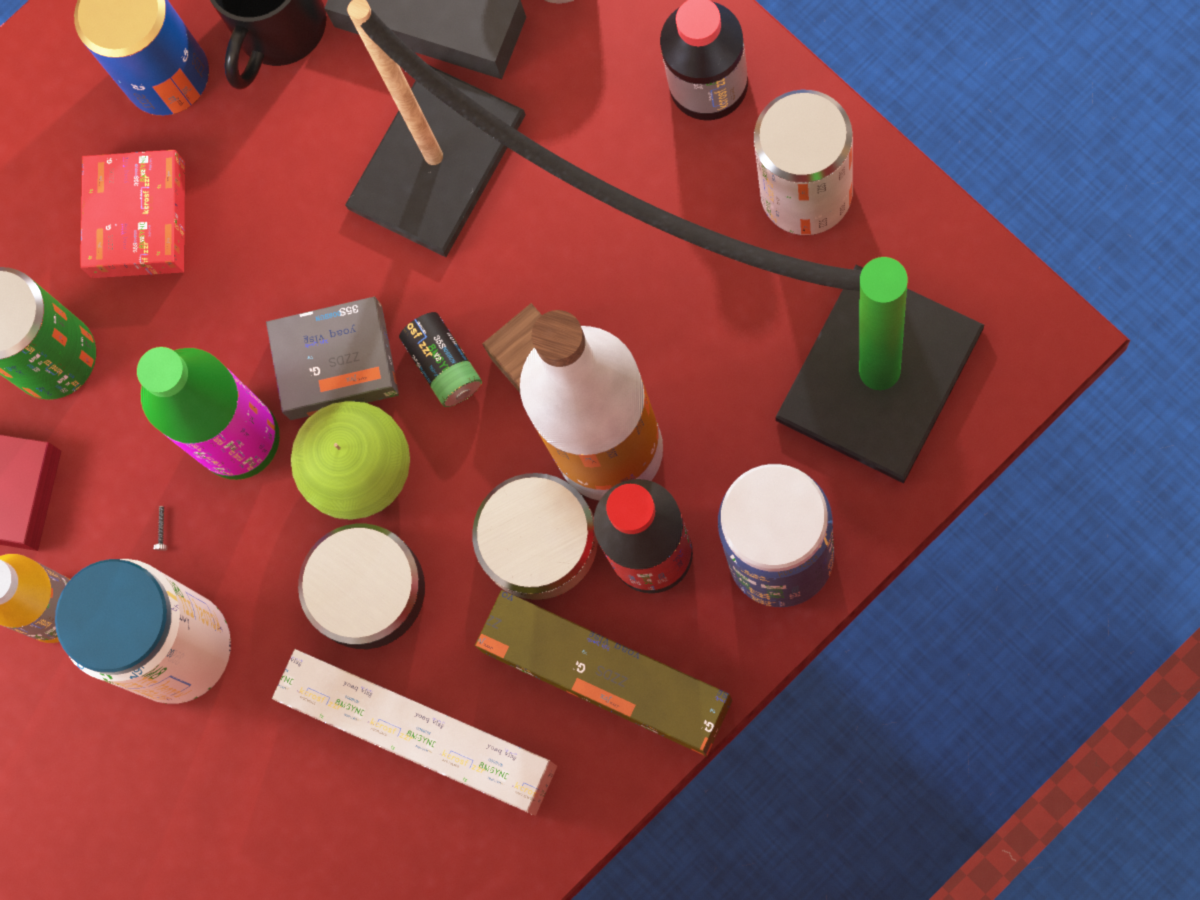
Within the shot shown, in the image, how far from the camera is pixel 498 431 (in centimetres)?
165.2

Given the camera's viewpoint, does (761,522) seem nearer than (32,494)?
Yes

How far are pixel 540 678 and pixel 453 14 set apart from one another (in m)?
0.490

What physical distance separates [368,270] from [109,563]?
0.316 metres

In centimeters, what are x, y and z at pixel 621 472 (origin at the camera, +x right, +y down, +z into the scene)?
(1.4, 1.5, 155.6)

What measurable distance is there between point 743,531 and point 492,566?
21.1 cm

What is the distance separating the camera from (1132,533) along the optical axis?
2.314 m

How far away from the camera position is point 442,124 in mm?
1693

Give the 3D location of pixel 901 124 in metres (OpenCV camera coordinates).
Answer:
(0.318, -0.343, 2.435)

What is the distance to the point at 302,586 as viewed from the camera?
160.6cm

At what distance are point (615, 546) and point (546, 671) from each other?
124 mm

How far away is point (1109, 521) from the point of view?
231.9 cm

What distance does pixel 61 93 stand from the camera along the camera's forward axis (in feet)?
5.734

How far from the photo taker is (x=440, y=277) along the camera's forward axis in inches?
66.26

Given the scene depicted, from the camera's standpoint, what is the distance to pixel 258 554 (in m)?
1.651

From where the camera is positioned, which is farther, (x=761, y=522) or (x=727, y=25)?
(x=727, y=25)

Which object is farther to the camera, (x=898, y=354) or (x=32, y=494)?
(x=32, y=494)

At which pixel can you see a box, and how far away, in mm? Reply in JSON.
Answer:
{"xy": [415, 732], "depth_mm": 1567}

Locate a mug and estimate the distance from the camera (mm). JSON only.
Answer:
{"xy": [269, 33], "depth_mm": 1676}
